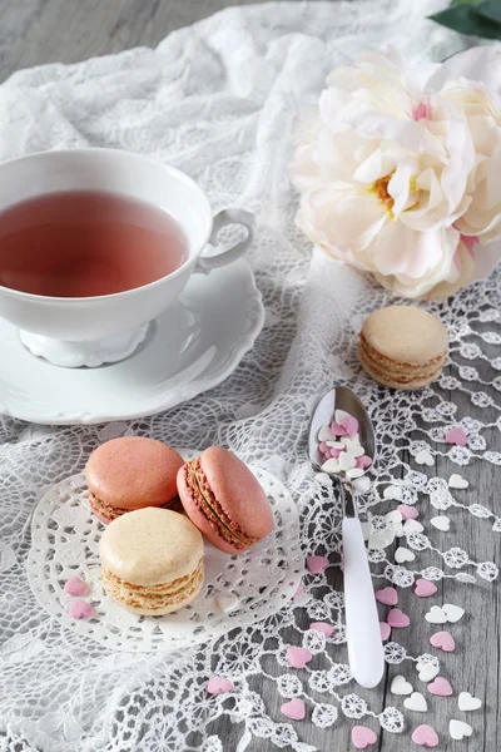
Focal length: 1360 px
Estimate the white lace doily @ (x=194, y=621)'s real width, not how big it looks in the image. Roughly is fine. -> roughly 11 centimetres
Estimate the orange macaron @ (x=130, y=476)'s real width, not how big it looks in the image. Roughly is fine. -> roughly 4 centimetres
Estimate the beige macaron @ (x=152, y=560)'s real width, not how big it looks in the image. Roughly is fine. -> roughly 4 centimetres
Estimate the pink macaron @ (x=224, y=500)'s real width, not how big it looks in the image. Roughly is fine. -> roughly 4 centimetres
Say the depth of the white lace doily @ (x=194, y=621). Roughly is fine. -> roughly 55 centimetres
